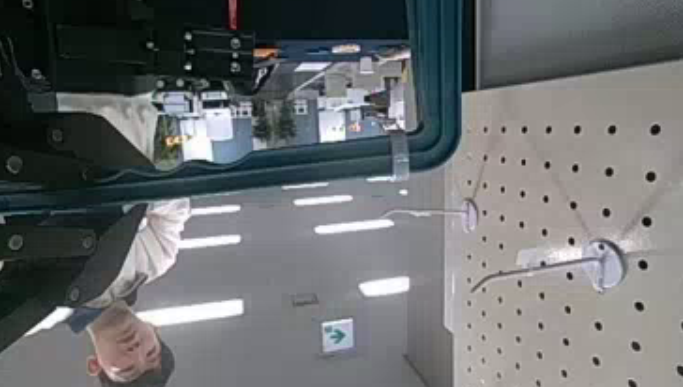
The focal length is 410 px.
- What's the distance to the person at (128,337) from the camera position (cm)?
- I'd estimate 102.5 cm.
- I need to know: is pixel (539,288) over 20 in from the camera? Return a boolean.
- False
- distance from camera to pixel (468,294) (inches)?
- That's 19.1 in.
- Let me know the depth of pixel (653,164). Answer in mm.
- Somewhere near 260 mm.
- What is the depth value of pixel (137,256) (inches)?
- Roughly 39.2 in from the viewpoint.
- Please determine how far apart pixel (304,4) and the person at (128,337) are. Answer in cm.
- They're about 124.1 cm apart.
